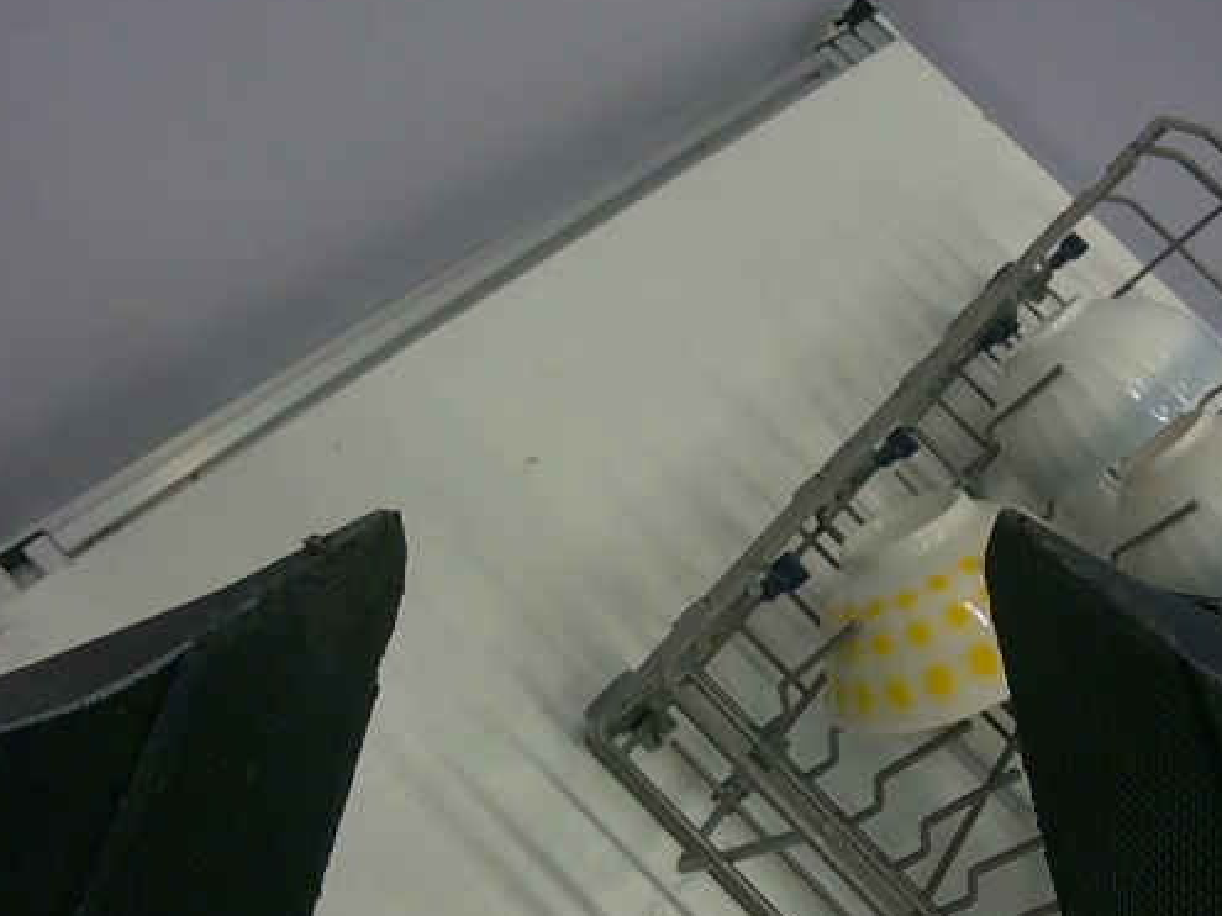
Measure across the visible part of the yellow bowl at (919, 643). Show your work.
True span ~ 8.8 cm
Opposite edges: (911, 500), (917, 732)
Span in pixels = sqrt((917 - 911)**2 + (732 - 500)**2) = 232 px
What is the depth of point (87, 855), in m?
0.08
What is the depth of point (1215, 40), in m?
0.62
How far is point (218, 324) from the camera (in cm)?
42.0
